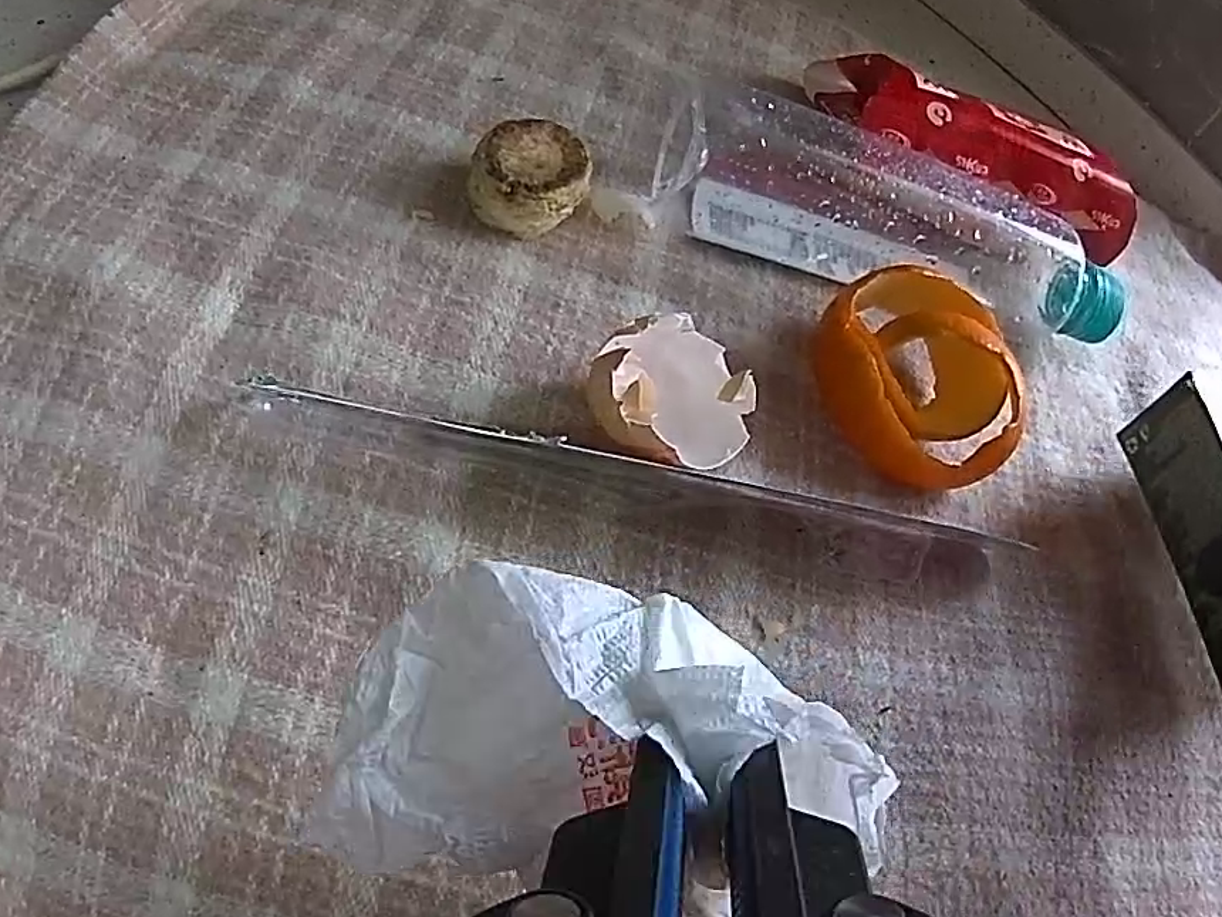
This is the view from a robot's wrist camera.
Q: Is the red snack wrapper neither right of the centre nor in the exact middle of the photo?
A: No.
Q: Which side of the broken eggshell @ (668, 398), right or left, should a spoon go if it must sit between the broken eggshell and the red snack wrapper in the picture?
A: Right.
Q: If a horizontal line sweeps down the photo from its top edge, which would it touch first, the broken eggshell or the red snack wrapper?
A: The red snack wrapper.
